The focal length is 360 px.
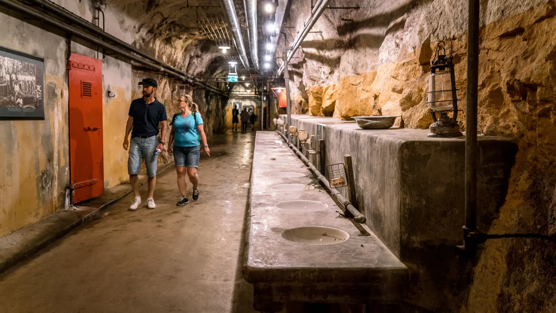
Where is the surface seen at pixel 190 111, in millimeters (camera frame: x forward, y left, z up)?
(6117, 1488, 766)

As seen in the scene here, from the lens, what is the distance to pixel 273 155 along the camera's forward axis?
823cm

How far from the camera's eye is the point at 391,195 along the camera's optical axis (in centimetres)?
265

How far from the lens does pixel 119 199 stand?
21.6 ft

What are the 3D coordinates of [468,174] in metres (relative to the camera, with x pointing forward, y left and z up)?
(2.15, -1.14, -0.11)

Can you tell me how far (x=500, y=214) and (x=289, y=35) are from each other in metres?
12.6

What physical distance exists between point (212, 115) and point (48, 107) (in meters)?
19.3

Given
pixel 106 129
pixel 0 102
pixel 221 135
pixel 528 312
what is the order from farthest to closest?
pixel 221 135, pixel 106 129, pixel 0 102, pixel 528 312

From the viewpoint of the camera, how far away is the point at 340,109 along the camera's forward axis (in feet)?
24.8

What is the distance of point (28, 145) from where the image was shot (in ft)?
15.5

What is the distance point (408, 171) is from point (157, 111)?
14.5 feet

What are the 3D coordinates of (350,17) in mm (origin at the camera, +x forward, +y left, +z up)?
(7395, -1489, 2864)

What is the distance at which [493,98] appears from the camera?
2.72m

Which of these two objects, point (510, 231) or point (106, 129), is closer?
point (510, 231)

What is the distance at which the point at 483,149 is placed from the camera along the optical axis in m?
2.40

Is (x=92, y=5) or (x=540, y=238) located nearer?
(x=540, y=238)

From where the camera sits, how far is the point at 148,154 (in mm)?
5625

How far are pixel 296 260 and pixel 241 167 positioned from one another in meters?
8.01

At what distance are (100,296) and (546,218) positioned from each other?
3.36 meters

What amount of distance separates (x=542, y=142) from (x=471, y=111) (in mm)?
503

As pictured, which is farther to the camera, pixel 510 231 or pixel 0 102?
pixel 0 102

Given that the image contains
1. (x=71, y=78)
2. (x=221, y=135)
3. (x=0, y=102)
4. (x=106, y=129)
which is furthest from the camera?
(x=221, y=135)

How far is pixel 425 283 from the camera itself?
2477 millimetres
